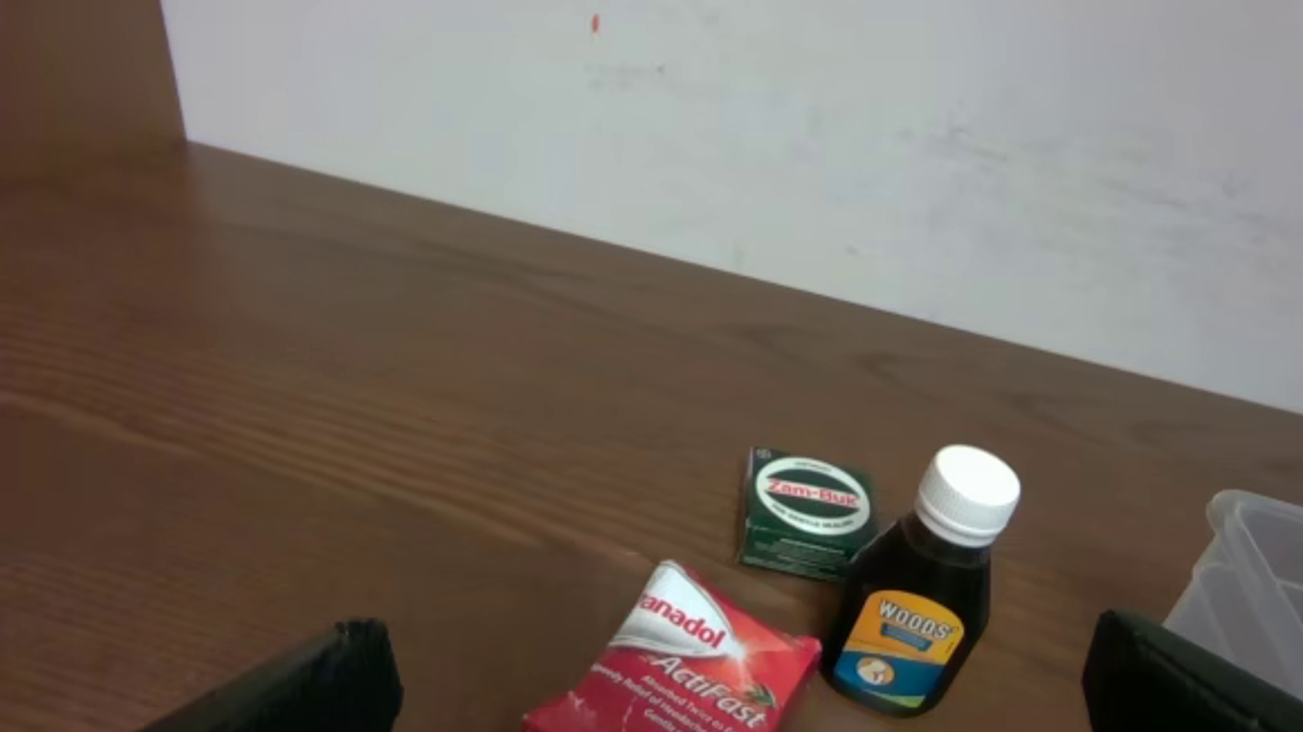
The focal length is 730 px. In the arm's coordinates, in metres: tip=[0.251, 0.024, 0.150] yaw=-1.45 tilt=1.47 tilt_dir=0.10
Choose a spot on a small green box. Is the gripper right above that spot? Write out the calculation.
Small green box: at (805, 513)
Spot straight below the gripper: below the image
Gap right in the image ≈ 0.069 m
Gap up in the image ≈ 0.194 m
Image right, in the arm's axes = (cos(yaw), sin(yaw)) = (cos(-1.45), sin(-1.45)) = (0.121, -0.993)
Image up, in the arm's axes = (-sin(yaw), cos(yaw)) = (0.993, 0.121)
Move = gap right × image right + gap up × image up = 0.069 × (0.121, -0.993) + 0.194 × (0.993, 0.121) = (0.201, -0.045) m
Goal = tip + move = (0.251, 0.024) + (0.201, -0.045) = (0.452, -0.021) m
Length of the move = √(0.201² + (-0.045)²) = 0.206 m
Lined up (within 0.02 m)? 0.206 ≥ 0.02, so no
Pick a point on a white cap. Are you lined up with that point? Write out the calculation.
White cap: at (967, 504)
Spot straight below the gripper: below the image
Gap right in the image ≈ 0.091 m
Gap up in the image ≈ 0.114 m
Image right, in the arm's axes = (cos(yaw), sin(yaw)) = (cos(-1.45), sin(-1.45)) = (0.121, -0.993)
Image up, in the arm's axes = (-sin(yaw), cos(yaw)) = (0.993, 0.121)
Move = gap right × image right + gap up × image up = 0.091 × (0.121, -0.993) + 0.114 × (0.993, 0.121) = (0.124, -0.077) m
Goal = tip + move = (0.251, 0.024) + (0.124, -0.077) = (0.375, -0.053) m
Length of the move = √(0.124² + (-0.077)²) = 0.146 m
Lined up (within 0.02 m)? 0.146 ≥ 0.02, so no
